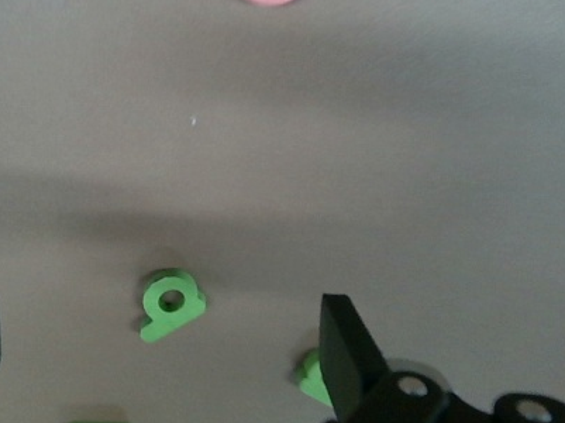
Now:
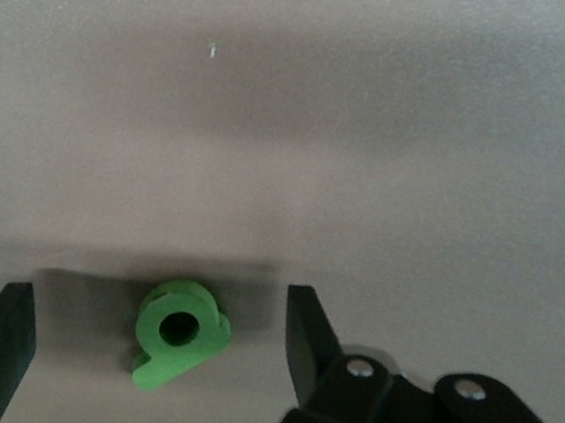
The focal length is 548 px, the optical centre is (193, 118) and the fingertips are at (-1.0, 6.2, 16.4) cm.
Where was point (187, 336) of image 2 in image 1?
[177, 305]
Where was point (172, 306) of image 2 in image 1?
[167, 286]
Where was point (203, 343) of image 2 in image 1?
[188, 310]
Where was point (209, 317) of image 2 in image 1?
[191, 293]
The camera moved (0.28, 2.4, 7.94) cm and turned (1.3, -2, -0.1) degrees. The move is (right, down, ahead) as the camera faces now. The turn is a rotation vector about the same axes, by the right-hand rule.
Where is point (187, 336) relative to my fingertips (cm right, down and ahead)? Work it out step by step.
In image 1: (177, 305)
Lens distortion: small
Without the rotation = (177, 305) rotated by (-1.3, 2, 0.1) degrees = (196, 319)
Shift in y = 319 - 336 = -17 px
Pixels from centre = 319 - 118 = 201 px
Depth = (focal length × move down - pixels from centre × move ahead) / shift = (548 × 2.4 - 201 × 7.94) / (-17) = (1315.2 - 1595.94) / (-17) = -280.74 / (-17) = 16.5 cm
Right of the camera = (x - centre x) × depth / focal length = (187 - 193) × 16.5 / 548 = -0.2 cm
Down from the camera = (y - centre y) × depth / focal length = (336 - 118) × 16.5 / 548 = 6.6 cm
From the fingertips = (right, down, depth) - fingertips = (-0.2, 6.6, 16.5) - (-1.0, 6.2, 16.4) = (0.8, 0.4, 0.1) cm
If I closed now, would that point be between the fingertips? yes
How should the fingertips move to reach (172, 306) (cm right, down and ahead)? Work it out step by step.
In image 1: (167, 286)
Lens distortion: small
Without the rotation = (167, 286) rotated by (-1.3, 2, 0.1) degrees = (186, 299)
Shift in x = 186 - 172 = 14 px
Pixels from centre = 186 - 193 = -7 px
Depth = (focal length × move right - pixels from centre × move ahead) / shift = (548 × 0.28 - (-7) × 7.94) / 14 = (153.44 - (-55.58)) / 14 = 209.02 / 14 = 14.9 cm
Right of the camera = (x - centre x) × depth / focal length = (172 - 193) × 14.9 / 548 = -0.6 cm
Down from the camera = (y - centre y) × depth / focal length = (306 - 118) × 14.9 / 548 = 5.1 cm
From the fingertips = (right, down, depth) - fingertips = (-0.6, 5.1, 14.9) - (-1.0, 6.2, 16.4) = (0.4, -1.1, -1.5) cm
If I closed now, would that point be between the fingertips? maybe
